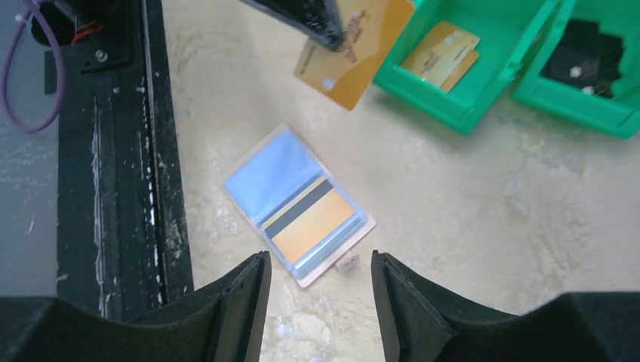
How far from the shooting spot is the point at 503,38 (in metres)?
0.392

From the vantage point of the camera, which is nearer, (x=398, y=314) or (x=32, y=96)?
(x=398, y=314)

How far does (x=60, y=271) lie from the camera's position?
35.6 centimetres

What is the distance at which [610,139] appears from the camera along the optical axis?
360 mm

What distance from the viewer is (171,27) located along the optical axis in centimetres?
43.8

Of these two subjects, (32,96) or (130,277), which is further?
(32,96)

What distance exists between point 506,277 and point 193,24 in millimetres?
488

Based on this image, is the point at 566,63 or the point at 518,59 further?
the point at 566,63

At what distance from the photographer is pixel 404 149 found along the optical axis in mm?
372

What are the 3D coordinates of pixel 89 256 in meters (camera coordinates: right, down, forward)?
(-0.262, 0.079, 0.359)

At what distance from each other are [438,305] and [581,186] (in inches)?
14.55

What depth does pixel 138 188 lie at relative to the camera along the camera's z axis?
1.245 feet

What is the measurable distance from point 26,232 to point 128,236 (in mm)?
122

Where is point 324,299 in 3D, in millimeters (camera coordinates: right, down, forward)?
(-1, 118, 338)

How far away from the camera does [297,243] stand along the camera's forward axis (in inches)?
13.21

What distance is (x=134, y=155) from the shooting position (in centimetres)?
39.1

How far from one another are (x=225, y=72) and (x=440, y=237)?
1.069 feet
